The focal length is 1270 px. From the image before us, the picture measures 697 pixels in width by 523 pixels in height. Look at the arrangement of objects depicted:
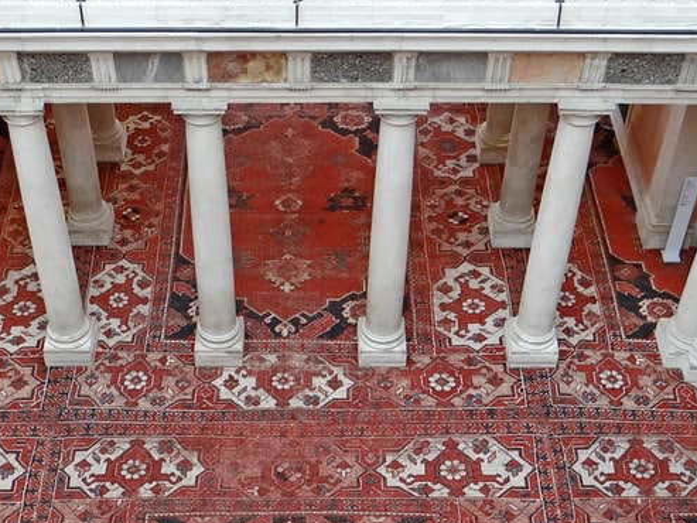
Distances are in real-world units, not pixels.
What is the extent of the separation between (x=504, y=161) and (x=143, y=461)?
219 inches

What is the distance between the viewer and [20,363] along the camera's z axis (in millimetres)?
11955

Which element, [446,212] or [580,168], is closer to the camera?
[580,168]

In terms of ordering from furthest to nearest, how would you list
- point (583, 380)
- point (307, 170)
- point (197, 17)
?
1. point (307, 170)
2. point (583, 380)
3. point (197, 17)

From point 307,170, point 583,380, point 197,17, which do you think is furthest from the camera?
point 307,170

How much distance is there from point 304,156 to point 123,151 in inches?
80.3

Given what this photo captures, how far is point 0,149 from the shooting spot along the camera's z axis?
47.4 feet

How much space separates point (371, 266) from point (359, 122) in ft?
12.4

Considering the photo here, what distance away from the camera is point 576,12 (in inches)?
379

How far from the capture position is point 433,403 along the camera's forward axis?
11.7 meters

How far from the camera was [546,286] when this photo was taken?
38.0 feet

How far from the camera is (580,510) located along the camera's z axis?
10.9 meters

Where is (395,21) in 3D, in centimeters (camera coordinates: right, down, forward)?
(35, -179, 963)

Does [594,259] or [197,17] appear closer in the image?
[197,17]

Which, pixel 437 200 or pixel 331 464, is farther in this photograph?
pixel 437 200

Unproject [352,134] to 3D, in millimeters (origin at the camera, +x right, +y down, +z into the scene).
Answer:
(45, -1456, 14802)

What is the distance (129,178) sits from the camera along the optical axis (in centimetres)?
1405

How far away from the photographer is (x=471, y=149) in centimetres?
1453

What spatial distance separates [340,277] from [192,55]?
3762 mm

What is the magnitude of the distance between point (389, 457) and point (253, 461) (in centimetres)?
121

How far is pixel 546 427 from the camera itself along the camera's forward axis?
37.8 ft

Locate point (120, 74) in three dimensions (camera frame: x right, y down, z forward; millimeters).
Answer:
(-1785, -1464, 9993)

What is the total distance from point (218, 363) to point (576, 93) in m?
4.20
